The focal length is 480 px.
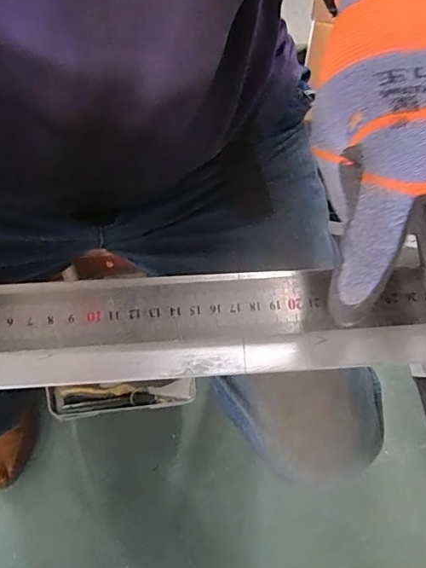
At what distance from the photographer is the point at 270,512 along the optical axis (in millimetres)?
937

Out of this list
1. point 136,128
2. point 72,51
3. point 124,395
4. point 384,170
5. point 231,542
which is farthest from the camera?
point 231,542

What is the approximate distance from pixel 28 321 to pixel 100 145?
13.4 centimetres

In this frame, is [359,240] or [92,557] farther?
[92,557]

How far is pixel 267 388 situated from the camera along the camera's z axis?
0.463 meters

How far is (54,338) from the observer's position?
0.239 metres

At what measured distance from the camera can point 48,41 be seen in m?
0.221

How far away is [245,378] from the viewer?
474mm

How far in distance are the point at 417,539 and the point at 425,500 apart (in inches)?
2.57

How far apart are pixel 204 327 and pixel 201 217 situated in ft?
0.775

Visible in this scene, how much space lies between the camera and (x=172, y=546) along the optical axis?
35.00 inches

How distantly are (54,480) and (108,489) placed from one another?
0.096 metres

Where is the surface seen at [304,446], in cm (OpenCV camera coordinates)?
(8.1, 13.9, 45.1)

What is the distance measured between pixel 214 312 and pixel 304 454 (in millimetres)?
257

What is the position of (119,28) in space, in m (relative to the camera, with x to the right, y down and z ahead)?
(-0.047, -0.128, 0.224)

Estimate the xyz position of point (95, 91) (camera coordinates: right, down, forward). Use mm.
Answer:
(-67, -110, 260)

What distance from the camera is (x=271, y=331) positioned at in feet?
0.809

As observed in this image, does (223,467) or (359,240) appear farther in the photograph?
(223,467)

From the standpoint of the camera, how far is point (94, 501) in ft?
2.933

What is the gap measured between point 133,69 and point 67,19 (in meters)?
0.049

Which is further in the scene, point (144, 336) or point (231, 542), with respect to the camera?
point (231, 542)

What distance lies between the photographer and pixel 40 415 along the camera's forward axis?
2.912ft

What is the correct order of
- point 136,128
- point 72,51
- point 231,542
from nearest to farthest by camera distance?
point 72,51 < point 136,128 < point 231,542
